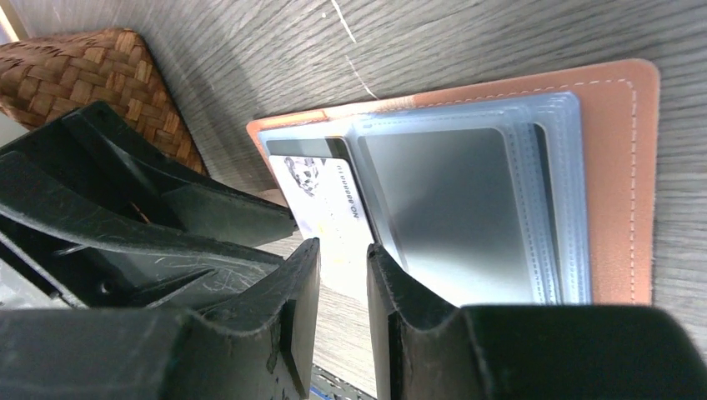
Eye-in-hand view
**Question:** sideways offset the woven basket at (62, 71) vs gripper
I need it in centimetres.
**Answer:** left: 14.7 cm

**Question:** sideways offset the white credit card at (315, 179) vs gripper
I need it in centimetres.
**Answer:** left: 1.1 cm

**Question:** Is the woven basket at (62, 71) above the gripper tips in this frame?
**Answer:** yes

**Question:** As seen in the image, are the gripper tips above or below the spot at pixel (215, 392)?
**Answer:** above

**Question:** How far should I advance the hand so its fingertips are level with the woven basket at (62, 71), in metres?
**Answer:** about 0.092 m

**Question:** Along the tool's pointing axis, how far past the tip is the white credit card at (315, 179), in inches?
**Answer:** about 1.0 in

